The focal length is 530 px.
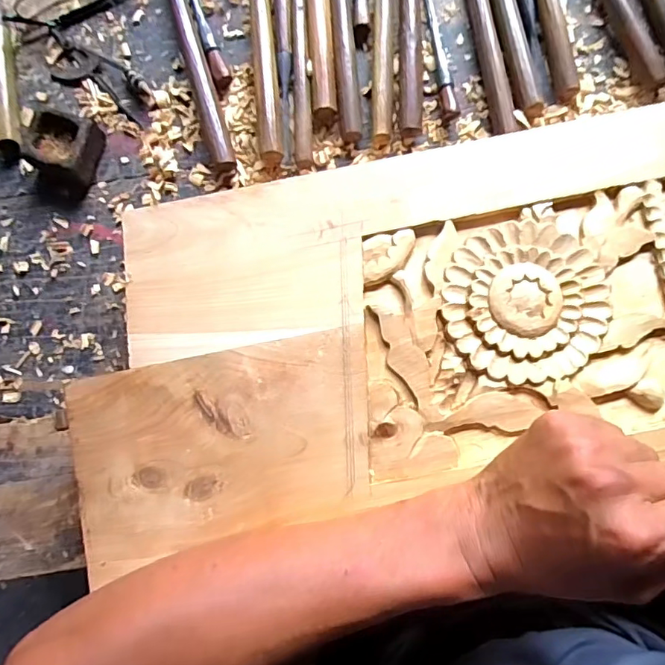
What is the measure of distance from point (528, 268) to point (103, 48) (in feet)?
1.261

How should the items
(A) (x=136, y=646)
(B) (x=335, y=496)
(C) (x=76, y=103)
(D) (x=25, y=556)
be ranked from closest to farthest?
(A) (x=136, y=646), (B) (x=335, y=496), (D) (x=25, y=556), (C) (x=76, y=103)

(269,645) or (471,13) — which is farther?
(471,13)

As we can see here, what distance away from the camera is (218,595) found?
0.274 meters

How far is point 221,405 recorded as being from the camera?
1.127 feet

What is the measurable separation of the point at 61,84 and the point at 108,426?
297 mm

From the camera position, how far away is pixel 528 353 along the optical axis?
1.105 ft

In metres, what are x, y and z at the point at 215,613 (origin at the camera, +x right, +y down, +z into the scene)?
(-0.060, 0.144, 0.267)

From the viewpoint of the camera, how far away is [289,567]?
28.4 centimetres

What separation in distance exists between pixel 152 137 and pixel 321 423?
0.276 meters

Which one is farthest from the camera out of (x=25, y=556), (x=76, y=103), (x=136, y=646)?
(x=76, y=103)

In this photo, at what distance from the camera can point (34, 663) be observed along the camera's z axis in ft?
0.838

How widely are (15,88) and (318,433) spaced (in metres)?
0.380

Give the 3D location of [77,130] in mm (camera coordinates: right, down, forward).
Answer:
(-195, -154, 414)

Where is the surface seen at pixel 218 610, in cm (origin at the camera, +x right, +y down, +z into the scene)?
(-5.8, 14.4, 26.8)

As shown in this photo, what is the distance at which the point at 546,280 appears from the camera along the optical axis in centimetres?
34.3

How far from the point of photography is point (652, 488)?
239mm

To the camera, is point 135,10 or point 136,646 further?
point 135,10

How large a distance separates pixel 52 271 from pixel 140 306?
0.124 meters

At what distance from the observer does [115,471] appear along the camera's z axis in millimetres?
340

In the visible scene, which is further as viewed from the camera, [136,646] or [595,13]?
[595,13]

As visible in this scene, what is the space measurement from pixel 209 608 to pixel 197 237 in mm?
226

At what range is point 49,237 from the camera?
43.3cm
